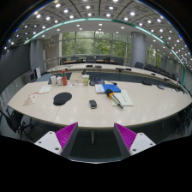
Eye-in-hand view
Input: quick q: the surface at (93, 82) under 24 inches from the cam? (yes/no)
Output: no
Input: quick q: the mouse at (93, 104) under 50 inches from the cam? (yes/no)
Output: yes
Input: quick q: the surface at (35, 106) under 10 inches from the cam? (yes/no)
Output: no
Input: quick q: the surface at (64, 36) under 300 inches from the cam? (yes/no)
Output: yes
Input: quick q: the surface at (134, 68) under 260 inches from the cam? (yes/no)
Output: yes
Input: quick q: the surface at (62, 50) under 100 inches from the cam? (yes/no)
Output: no
